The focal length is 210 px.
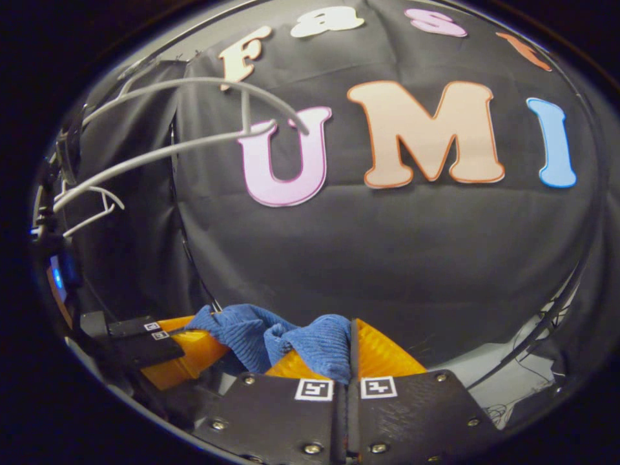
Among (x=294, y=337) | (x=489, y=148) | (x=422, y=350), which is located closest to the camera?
(x=294, y=337)

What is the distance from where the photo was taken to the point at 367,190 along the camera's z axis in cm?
47.0

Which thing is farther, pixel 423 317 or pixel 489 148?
pixel 423 317

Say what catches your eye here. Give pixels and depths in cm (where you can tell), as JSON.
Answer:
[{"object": "black cloth wall", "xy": [380, 259], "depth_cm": 51.2}, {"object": "bare white plastic hanger", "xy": [172, 151]}]

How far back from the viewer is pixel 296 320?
69.8cm

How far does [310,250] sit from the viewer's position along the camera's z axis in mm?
572

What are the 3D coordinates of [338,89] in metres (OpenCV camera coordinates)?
(0.052, -0.417, 0.403)

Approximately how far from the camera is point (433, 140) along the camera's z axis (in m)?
0.35

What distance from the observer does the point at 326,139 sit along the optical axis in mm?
471

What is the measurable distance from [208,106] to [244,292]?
0.85 meters

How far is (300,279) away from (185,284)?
1.676 feet

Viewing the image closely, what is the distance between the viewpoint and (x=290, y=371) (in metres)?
0.08

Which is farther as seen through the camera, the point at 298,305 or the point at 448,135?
the point at 298,305

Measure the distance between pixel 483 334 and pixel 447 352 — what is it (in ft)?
0.57

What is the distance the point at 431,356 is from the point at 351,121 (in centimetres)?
97.7

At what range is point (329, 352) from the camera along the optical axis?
0.296 ft

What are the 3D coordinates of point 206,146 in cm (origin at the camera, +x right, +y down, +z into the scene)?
(-38.2, -33.9, 60.6)

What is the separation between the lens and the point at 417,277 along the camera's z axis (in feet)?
1.59
